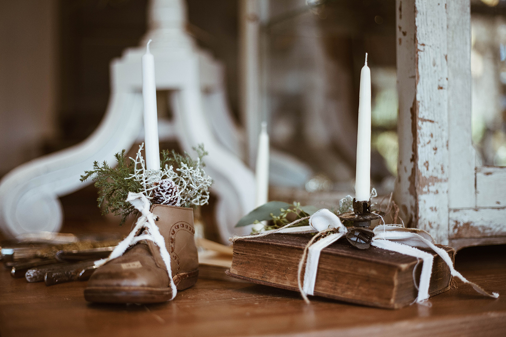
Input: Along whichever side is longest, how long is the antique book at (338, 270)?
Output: 210 mm.
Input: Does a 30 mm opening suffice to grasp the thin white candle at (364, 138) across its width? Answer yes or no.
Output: Yes.
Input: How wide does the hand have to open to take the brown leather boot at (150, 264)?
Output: 70 mm.
